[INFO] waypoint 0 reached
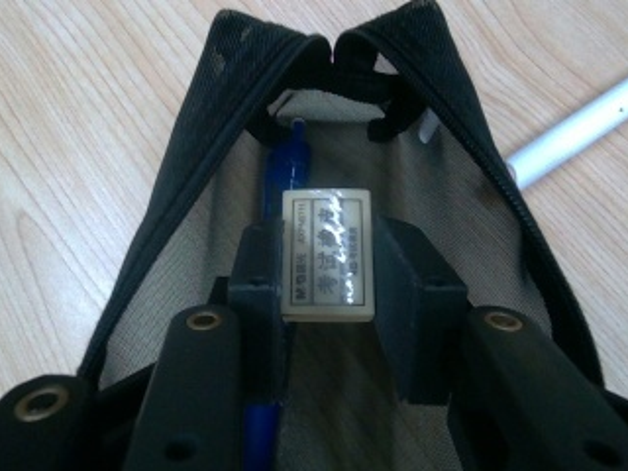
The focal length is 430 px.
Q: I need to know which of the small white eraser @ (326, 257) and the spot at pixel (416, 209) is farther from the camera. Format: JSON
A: {"result": "spot at pixel (416, 209)"}
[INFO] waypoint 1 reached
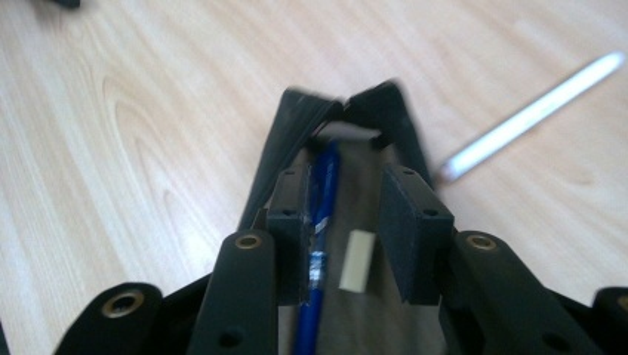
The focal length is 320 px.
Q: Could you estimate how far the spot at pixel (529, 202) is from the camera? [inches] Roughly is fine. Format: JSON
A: {"result_in": 8}
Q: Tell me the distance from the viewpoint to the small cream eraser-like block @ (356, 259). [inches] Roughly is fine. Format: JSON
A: {"result_in": 7}
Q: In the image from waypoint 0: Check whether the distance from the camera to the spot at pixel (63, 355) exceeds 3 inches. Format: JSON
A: {"result": true}
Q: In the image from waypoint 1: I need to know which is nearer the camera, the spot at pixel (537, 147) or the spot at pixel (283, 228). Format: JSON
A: {"result": "spot at pixel (283, 228)"}
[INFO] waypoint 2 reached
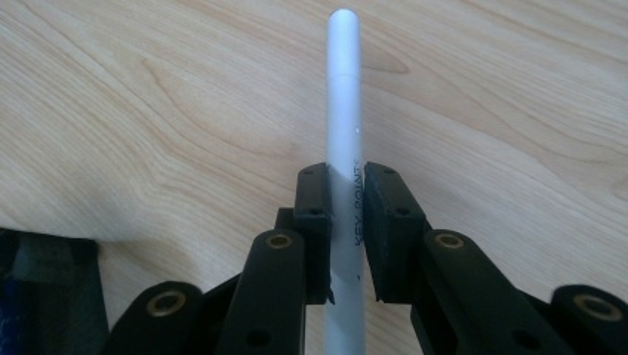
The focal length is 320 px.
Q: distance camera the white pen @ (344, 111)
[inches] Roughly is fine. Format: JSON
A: {"result_in": 4}
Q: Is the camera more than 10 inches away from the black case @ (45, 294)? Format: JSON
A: {"result": false}
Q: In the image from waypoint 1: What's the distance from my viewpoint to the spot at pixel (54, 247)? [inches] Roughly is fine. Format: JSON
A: {"result_in": 8}
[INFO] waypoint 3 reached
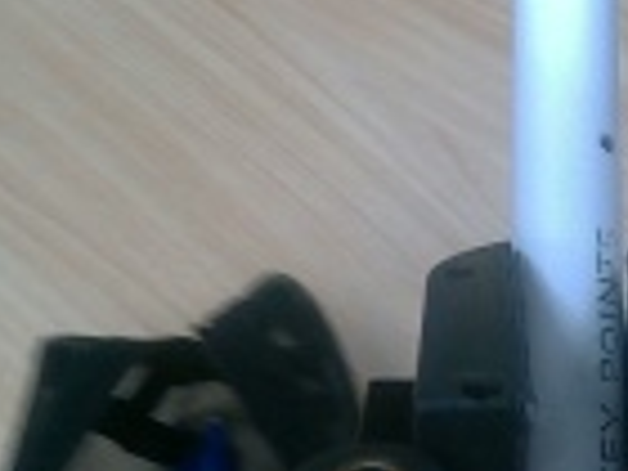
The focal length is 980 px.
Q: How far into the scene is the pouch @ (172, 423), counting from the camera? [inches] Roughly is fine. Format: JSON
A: {"result_in": 11}
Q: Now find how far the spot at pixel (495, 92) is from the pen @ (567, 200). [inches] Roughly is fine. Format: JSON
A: {"result_in": 9}
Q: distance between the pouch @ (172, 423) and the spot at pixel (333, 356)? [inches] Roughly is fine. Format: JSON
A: {"result_in": 3}
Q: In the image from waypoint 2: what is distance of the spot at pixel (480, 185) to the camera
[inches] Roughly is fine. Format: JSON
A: {"result_in": 5}
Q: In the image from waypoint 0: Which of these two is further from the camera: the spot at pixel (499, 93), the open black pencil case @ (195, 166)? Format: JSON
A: {"result": "spot at pixel (499, 93)"}
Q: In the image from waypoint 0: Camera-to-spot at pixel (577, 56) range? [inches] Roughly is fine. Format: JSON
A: {"result_in": 7}
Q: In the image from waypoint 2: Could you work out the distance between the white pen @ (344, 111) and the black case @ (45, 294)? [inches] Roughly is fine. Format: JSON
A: {"result_in": 5}
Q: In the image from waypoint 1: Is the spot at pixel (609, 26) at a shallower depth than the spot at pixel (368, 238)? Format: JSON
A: {"result": false}
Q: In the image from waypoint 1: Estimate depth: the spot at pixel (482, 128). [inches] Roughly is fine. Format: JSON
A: {"result_in": 8}
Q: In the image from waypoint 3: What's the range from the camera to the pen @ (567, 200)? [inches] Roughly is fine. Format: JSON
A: {"result_in": 4}
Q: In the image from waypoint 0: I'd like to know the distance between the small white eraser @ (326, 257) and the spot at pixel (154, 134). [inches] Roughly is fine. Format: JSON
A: {"result_in": 4}
